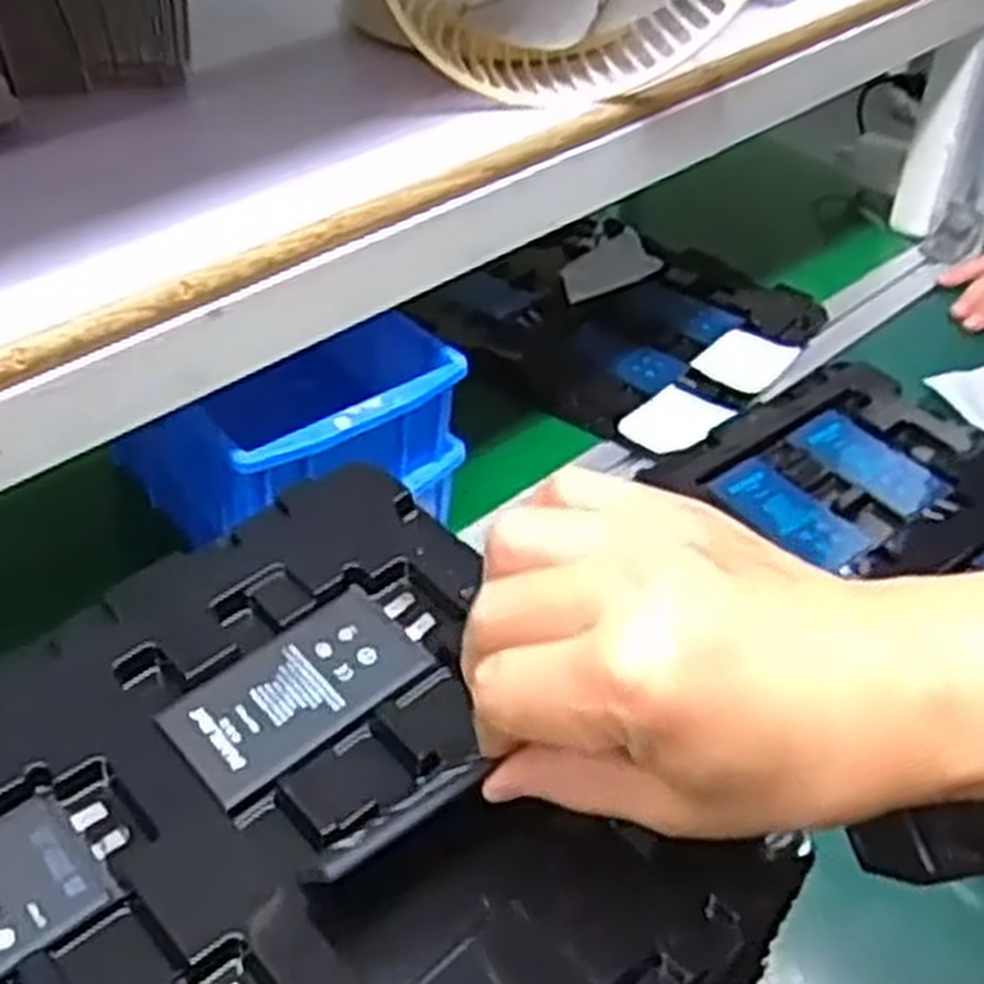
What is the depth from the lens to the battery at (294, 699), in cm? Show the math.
Edges: (191, 767), (394, 622)
Actual span across the view ≈ 8.2 cm
Span in the image = √((394 - 191)² + (767 - 622)²) = 249 px
Focal length ≈ 1160 px
Depth = focal length × actual span / span in the image = 1160 × 8.2 / 249 = 38.2 cm
